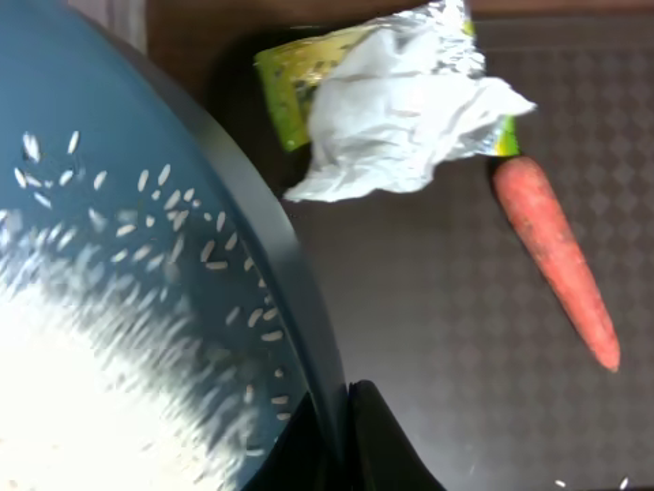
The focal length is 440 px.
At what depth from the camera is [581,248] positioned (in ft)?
0.871

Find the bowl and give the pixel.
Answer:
[61, 123]

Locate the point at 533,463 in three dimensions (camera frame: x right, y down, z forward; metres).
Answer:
(0.121, 0.128, 0.255)

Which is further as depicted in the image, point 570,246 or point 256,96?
point 256,96

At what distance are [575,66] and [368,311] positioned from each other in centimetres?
20.4

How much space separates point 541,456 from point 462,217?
0.486 feet

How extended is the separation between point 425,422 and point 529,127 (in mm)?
190

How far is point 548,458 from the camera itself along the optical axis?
255mm

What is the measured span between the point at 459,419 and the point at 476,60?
0.698 feet

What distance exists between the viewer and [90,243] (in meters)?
0.128

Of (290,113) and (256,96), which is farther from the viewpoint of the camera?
(256,96)

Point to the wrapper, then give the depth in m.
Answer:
[395,96], 0.248 m

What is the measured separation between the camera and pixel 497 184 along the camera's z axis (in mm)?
253

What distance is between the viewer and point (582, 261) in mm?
245

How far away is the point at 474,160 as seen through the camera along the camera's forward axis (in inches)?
10.66

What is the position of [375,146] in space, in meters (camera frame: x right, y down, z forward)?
(0.028, -0.056, 0.251)

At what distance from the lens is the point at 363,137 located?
252 millimetres

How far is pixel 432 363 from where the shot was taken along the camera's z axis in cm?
25.9
